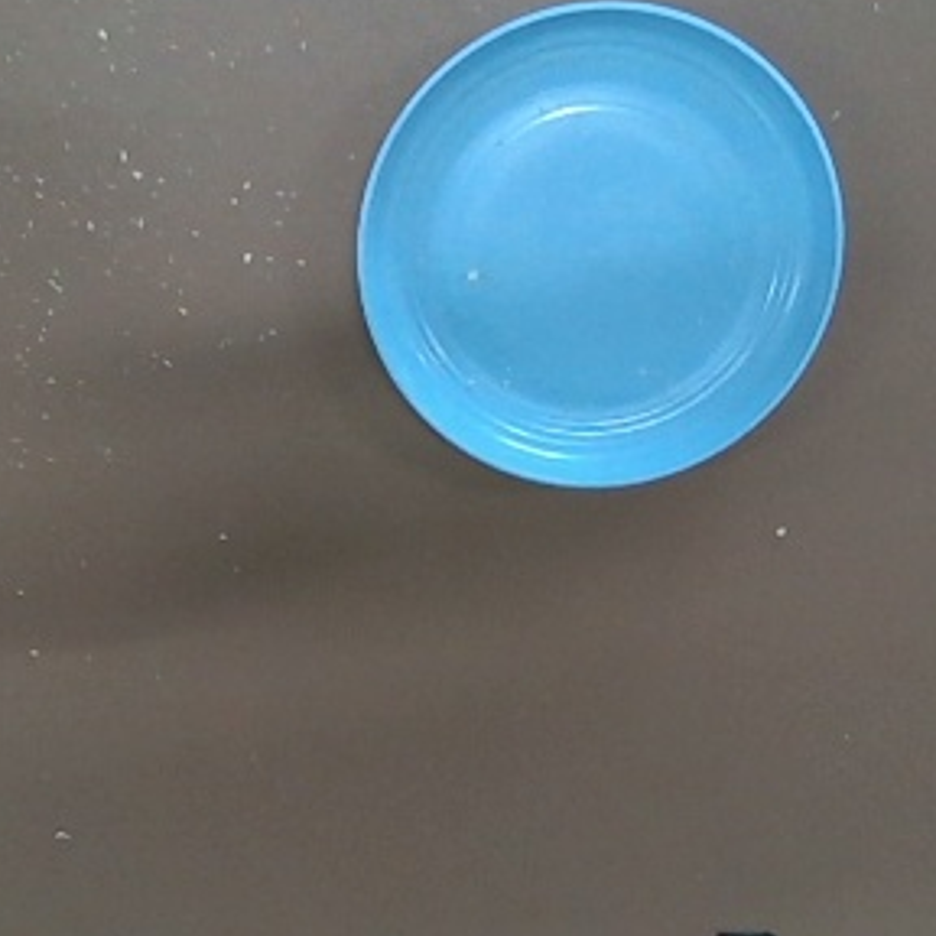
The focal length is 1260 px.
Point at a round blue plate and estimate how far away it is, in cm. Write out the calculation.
Pixel: (599, 225)
Opposite edges: (359, 245), (843, 245)
Size in pixels = 843 − 359 = 484 px
Real size ≈ 19.8 cm
Depth = focal length × real size ÷ size in pixels = 1260 × 19.8 ÷ 484 = 51.5 cm
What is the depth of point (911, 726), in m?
0.613
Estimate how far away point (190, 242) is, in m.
0.531
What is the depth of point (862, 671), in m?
0.602
